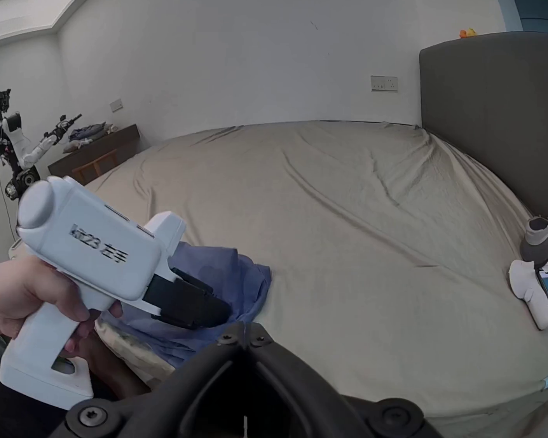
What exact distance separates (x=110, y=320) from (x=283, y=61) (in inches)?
59.88

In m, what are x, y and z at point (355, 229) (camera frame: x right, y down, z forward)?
(0.146, 0.017, 0.382)

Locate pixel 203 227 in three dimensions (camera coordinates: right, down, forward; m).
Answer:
(-0.146, 0.018, 0.443)

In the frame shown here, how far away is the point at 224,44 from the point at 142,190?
1.176m

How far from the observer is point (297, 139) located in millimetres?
963

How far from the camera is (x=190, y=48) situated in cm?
119.2

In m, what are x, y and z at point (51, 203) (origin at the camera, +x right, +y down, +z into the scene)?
(-0.148, -0.014, 0.096)

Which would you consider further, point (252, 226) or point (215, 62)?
point (215, 62)

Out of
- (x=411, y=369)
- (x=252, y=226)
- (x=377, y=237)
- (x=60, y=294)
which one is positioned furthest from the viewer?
(x=252, y=226)

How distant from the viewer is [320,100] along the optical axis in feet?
4.192

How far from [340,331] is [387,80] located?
145.6 cm

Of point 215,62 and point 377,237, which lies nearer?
point 377,237

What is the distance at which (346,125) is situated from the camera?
3.774 feet

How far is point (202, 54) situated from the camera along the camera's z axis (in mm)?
1212

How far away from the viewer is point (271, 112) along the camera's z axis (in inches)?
54.96

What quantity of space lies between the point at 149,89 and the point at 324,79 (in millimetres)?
1354

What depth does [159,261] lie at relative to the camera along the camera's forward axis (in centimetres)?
16.0

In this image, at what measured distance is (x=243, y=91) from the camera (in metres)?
1.340

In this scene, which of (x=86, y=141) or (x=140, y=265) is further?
(x=86, y=141)

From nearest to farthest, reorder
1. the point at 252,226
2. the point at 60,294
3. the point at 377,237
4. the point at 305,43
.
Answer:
the point at 60,294
the point at 377,237
the point at 252,226
the point at 305,43

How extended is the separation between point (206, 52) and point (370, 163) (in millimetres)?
1356

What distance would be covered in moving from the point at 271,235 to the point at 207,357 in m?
0.328

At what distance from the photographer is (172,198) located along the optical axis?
0.598 metres
